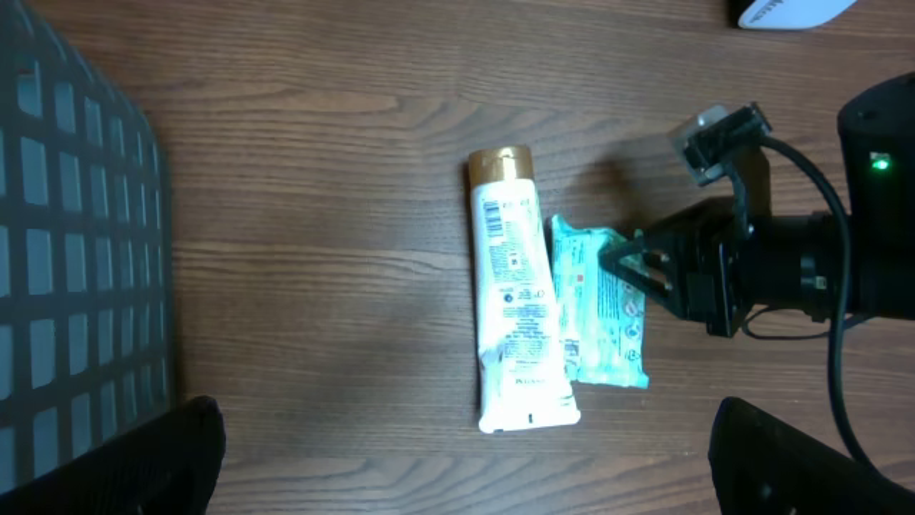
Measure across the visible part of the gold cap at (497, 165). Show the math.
Real size ≈ 4.4 cm
Endpoints: (469, 170), (530, 161)
Size in pixels = √((530 - 469)² + (170 - 161)²) = 62 px
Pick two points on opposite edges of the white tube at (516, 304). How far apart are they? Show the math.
Real size ≈ 20.6 cm
Endpoints: (500, 148), (530, 426)
Size in pixels = √((530 - 500)² + (426 - 148)²) = 280 px
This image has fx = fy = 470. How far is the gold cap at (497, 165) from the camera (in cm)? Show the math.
Distance = focal length × real size / size in pixels = 470 × 4.4 / 62 = 33.4 cm
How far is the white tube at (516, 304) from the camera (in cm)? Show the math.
Distance = focal length × real size / size in pixels = 470 × 20.6 / 280 = 34.6 cm
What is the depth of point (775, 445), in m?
0.073
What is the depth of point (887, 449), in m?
0.411
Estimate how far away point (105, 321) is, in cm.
22.6
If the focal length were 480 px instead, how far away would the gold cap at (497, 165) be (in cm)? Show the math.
Distance = focal length × real size / size in pixels = 480 × 4.4 / 62 = 34.1 cm
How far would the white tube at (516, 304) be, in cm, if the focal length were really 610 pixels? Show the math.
Distance = focal length × real size / size in pixels = 610 × 20.6 / 280 = 44.9 cm
